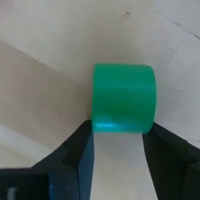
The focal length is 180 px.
Prompt: what in-plane offset gets the end effector aligned with the green block at (123, 105) in the wrist cam view
Response: 0.000 meters right, 0.023 meters up

